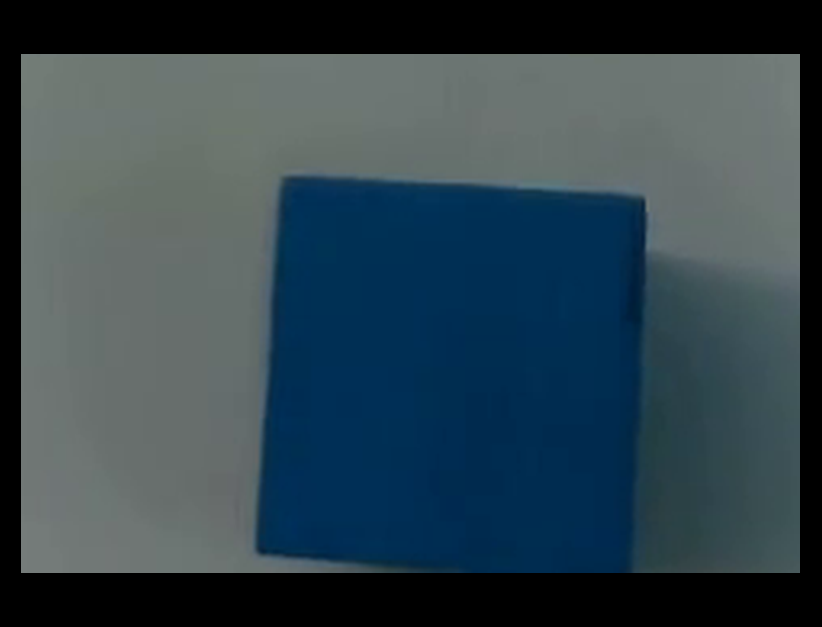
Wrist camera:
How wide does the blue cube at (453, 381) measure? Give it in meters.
0.049 m

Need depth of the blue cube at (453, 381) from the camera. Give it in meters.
0.256 m

